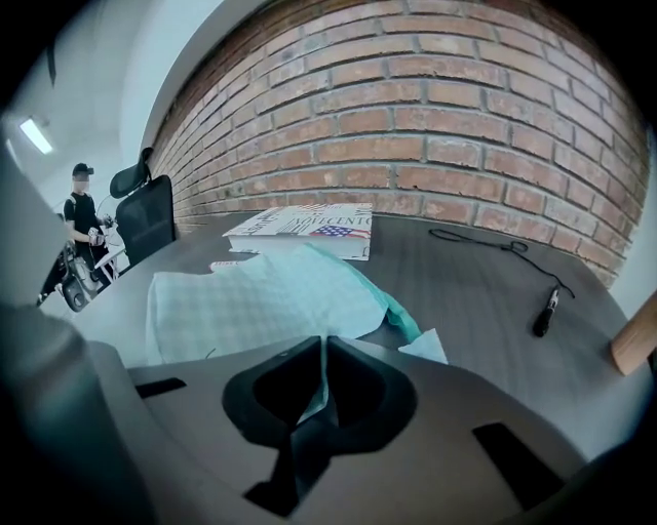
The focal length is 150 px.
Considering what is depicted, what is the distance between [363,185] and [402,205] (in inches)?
3.94

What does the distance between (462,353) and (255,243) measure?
292 millimetres

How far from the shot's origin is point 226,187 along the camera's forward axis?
53.2 cm

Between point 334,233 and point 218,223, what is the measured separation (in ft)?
1.69

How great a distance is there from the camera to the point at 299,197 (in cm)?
42.1

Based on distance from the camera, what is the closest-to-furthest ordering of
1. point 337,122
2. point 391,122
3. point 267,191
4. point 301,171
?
point 391,122
point 337,122
point 301,171
point 267,191

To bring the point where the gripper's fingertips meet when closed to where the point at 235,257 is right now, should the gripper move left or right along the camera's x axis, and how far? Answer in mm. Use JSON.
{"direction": "left", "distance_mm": 155}

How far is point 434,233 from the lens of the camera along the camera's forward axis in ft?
0.84

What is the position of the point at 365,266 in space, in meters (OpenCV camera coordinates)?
(0.048, 0.006, 0.195)

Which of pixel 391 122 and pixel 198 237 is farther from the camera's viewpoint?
pixel 198 237

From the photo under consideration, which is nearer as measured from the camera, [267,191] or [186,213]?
[267,191]

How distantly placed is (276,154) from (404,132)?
0.33 meters

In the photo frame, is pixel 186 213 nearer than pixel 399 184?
No

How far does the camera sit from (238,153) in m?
0.42

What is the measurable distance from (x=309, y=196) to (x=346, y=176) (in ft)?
0.39

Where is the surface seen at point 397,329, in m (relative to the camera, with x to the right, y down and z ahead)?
(0.063, 0.062, 0.127)

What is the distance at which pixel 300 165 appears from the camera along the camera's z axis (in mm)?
367

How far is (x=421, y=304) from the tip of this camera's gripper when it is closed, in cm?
10.3

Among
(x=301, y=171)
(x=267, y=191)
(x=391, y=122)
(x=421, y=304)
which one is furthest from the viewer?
(x=267, y=191)

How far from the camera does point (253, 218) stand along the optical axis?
1.011ft

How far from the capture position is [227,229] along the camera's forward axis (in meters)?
0.40

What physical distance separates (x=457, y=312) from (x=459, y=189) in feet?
0.89

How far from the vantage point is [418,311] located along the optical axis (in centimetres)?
13.0

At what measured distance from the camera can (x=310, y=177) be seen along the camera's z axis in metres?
0.38

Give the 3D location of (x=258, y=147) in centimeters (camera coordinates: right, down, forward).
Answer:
(-21.2, -34.6, 38.2)

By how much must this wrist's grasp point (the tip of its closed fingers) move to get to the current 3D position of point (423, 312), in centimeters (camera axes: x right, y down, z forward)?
(9.6, -0.5, 2.2)
